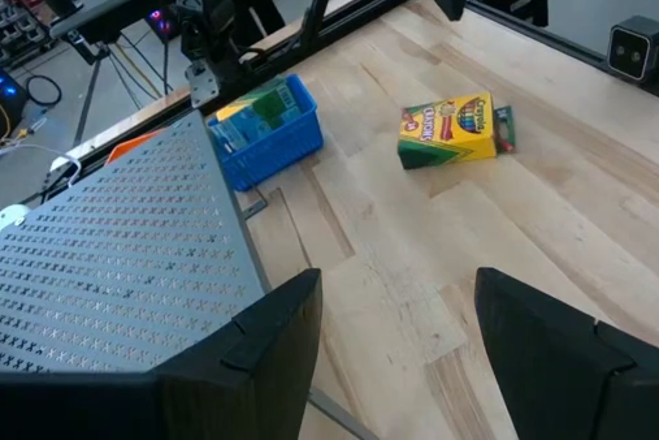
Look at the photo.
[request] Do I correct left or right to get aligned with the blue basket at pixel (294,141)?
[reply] left
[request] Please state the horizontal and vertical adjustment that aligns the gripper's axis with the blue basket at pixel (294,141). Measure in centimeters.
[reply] left 9.3 cm / down 4.0 cm
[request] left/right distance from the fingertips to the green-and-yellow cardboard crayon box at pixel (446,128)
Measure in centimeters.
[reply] right 7.4 cm
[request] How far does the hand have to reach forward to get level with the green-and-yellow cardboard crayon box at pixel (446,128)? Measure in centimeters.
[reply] about 33.3 cm
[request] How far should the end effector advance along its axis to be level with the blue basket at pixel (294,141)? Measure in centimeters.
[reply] about 40.6 cm
